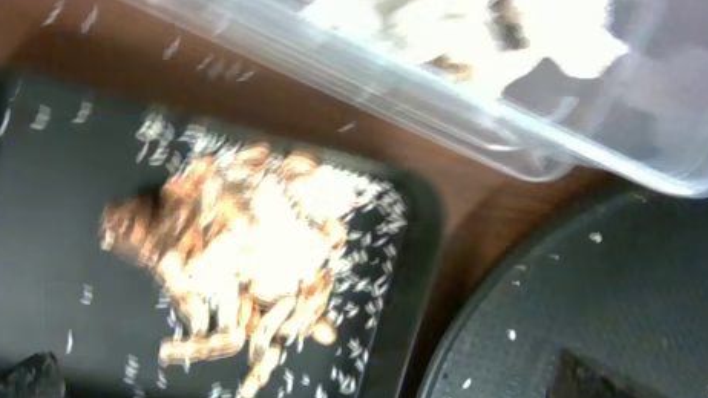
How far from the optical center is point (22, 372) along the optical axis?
0.077 m

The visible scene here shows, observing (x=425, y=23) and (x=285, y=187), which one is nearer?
(x=425, y=23)

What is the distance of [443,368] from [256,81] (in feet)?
0.633

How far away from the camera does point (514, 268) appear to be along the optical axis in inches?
11.35

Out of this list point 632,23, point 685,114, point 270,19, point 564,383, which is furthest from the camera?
point 632,23

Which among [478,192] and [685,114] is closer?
[685,114]

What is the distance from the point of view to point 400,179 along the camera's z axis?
0.906 feet

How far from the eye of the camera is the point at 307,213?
0.887ft

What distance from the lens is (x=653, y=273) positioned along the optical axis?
0.988ft

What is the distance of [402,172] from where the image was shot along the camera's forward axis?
0.886 feet

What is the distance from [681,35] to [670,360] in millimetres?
186

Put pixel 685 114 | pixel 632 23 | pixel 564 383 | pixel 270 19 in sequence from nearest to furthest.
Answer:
pixel 564 383
pixel 685 114
pixel 270 19
pixel 632 23

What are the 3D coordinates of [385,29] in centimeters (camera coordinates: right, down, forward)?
(1.4, -7.8, 23.2)

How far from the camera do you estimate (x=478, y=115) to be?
0.271 metres

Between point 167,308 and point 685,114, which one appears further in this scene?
point 167,308

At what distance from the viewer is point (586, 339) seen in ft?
0.987

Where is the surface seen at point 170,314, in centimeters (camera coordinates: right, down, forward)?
(-10.3, 6.5, 27.0)

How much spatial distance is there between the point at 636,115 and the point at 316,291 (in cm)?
18.6

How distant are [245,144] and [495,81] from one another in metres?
0.134

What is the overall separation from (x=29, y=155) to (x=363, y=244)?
0.189 m

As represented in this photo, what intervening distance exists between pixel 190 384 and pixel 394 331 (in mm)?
120

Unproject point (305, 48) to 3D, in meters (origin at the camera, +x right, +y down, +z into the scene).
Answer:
(-0.026, -0.080, 0.262)

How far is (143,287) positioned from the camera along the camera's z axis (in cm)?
26.7
